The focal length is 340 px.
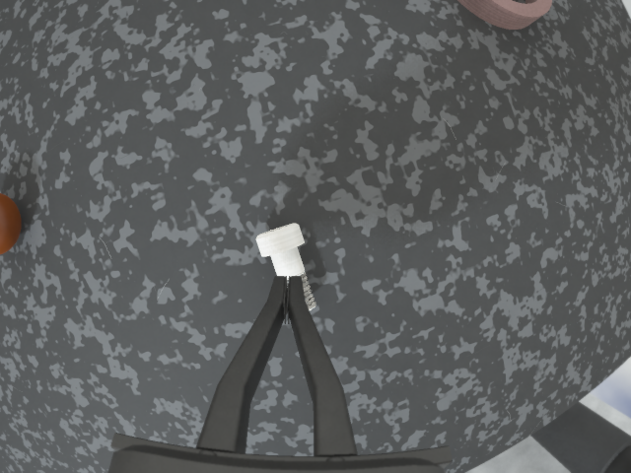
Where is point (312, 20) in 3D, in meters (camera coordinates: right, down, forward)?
(-0.002, -0.139, 0.187)

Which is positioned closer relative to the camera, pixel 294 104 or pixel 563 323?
pixel 294 104

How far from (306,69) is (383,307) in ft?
0.509

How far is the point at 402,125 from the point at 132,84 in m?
0.175

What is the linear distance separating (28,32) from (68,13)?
0.043 metres

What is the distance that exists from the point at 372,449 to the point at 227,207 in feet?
0.655

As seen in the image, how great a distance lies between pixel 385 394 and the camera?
0.689 ft

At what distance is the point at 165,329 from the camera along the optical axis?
19.3 cm

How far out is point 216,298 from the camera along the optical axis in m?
0.195

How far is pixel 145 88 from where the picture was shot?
18.1 centimetres

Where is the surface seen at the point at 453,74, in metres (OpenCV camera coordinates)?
(0.093, -0.110, 0.197)

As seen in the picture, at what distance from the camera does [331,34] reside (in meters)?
0.189

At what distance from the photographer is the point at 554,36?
0.203 metres

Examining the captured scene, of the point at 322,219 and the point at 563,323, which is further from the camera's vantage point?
the point at 563,323

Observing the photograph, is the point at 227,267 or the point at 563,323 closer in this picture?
the point at 227,267

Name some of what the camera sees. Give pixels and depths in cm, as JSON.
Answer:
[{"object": "bolt", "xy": [286, 254], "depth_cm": 17.7}]

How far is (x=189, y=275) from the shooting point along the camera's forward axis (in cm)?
19.2

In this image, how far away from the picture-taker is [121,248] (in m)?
0.187
